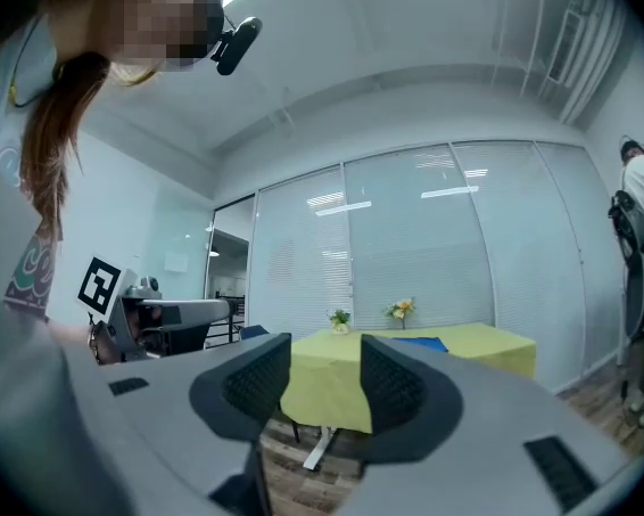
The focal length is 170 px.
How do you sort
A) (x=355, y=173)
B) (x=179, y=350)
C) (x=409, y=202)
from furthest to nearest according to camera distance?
(x=355, y=173) → (x=409, y=202) → (x=179, y=350)

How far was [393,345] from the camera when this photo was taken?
0.078 metres

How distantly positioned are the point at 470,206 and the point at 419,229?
48.5cm

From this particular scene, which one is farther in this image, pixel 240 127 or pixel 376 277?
pixel 240 127

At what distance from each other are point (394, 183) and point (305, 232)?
0.922 meters

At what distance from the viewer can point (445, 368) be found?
1.98 inches

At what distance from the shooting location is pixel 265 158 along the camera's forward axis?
2048mm

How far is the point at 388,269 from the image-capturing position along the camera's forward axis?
126.9cm

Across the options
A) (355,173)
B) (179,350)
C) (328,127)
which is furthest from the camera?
(328,127)

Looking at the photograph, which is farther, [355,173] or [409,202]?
[355,173]

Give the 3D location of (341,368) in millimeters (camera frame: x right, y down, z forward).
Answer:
(86, 476, 671)

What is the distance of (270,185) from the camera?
1.890 m

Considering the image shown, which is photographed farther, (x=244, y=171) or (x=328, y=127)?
(x=244, y=171)

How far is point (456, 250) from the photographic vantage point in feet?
3.586

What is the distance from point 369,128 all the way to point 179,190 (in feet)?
8.232

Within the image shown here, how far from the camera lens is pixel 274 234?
5.718ft

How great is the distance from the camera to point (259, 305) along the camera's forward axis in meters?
1.634

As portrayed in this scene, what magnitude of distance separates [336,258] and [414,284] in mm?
651

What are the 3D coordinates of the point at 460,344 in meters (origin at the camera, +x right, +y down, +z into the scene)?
(0.653, 0.415, 0.640)

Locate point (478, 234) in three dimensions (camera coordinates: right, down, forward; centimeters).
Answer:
(119.3, -17.1, 103.8)

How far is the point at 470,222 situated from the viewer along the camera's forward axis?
1.076 meters

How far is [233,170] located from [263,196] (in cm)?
95.3

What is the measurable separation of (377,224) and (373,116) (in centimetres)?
135.9
